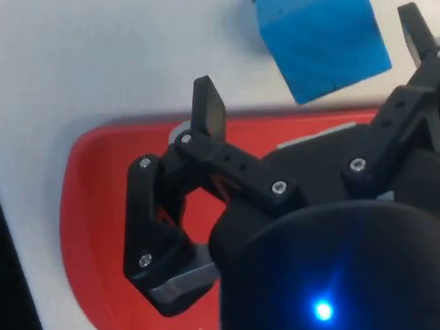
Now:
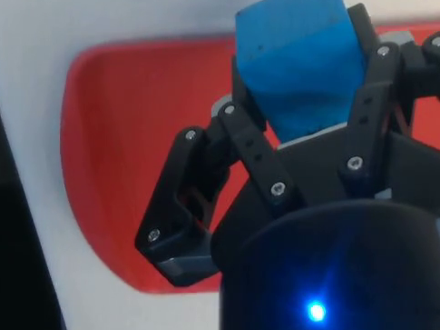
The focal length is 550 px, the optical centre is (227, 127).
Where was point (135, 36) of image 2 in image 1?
[140, 114]
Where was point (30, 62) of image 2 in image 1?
[28, 139]
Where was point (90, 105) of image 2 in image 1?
[91, 184]
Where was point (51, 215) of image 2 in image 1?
[46, 283]
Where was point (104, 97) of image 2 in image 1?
[106, 175]
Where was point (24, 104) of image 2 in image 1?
[21, 178]
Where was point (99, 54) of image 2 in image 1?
[102, 135]
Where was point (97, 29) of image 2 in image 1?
[100, 107]
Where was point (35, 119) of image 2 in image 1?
[32, 193]
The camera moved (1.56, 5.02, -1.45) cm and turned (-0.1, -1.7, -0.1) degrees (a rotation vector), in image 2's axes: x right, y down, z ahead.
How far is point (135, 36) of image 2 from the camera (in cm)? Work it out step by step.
Match in image 1: (140, 114)
Lens distortion: small
Corrected for the turn = (140, 114) rotated by (0.1, 1.7, 0.1) degrees = (157, 113)
Parallax in y = 113 - 36 = 77 px
Pixels from centre = 113 - 127 = -14 px
Depth = (focal length * move down - pixels from centre * move ahead) / parallax = (550 * 5.02 - (-14) * (-1.45)) / 77 = (2761 - 20.3) / 77 = 2740.7 / 77 = 35.6 cm
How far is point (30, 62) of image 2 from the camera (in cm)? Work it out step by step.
Match in image 1: (28, 139)
Lens distortion: small
Corrected for the turn = (28, 139) rotated by (0.1, 1.7, 0.1) degrees = (46, 138)
Parallax in y = 138 - 62 = 76 px
Pixels from centre = 138 - 127 = 11 px
Depth = (focal length * move down - pixels from centre * move ahead) / parallax = (550 * 5.02 - 11 * (-1.45)) / 76 = (2761 - (-15.95)) / 76 = 2776.95 / 76 = 36.5 cm
